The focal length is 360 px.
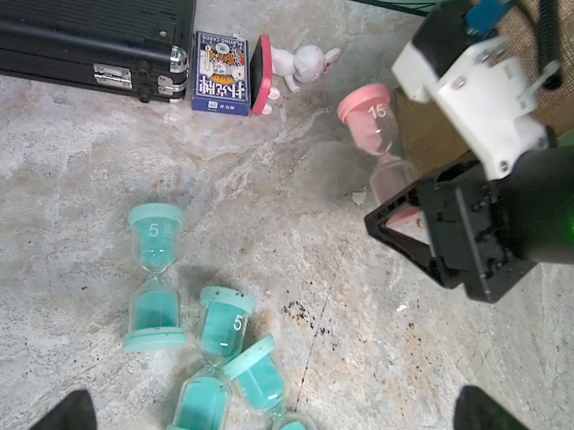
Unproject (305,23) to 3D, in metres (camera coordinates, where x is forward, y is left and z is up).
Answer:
(0.469, -0.023, 0.240)

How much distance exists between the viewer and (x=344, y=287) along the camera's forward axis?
34.5 cm

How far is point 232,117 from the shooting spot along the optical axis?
0.38 metres

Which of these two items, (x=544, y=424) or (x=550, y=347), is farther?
(x=550, y=347)

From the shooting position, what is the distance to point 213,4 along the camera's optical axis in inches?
17.06

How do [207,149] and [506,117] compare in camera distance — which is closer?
[506,117]

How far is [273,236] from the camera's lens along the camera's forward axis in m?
0.34

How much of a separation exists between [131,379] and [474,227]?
251 millimetres

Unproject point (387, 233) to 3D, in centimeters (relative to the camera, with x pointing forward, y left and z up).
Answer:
(27.5, -7.5, -1.2)

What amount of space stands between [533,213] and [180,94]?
30.2cm

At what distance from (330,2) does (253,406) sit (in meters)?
0.48

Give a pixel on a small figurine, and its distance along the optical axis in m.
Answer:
(300, 63), 0.388 m

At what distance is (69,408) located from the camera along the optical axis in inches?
3.32

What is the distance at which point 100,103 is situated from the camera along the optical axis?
340mm

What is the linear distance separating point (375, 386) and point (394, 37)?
431mm

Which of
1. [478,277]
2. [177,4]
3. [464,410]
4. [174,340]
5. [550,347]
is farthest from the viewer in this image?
[550,347]

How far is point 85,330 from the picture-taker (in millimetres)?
270

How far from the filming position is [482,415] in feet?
0.28
